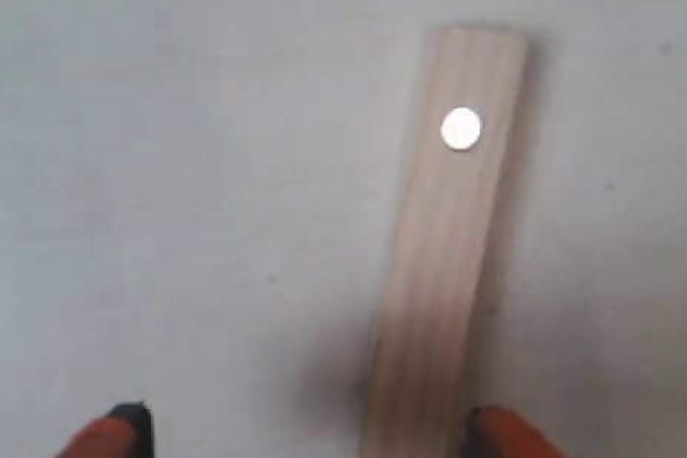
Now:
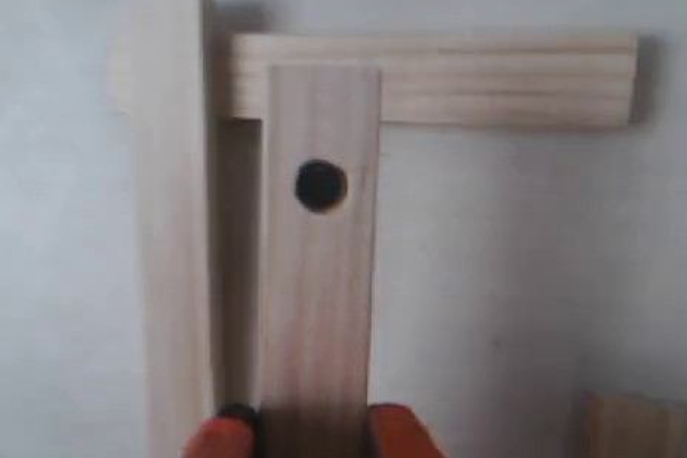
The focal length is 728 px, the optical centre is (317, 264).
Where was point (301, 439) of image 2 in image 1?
on the gripper
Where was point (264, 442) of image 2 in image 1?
on the gripper
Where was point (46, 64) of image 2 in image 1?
out of view
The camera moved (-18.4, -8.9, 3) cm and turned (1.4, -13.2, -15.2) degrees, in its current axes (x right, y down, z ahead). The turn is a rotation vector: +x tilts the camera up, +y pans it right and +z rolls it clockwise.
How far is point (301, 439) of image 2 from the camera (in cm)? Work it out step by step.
Same point in image 1: it moves with the camera, so can't triangulate
Depth ≈ 10.2 cm
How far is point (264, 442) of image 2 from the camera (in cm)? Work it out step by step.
Same point in image 1: it moves with the camera, so can't triangulate
Depth ≈ 10.2 cm
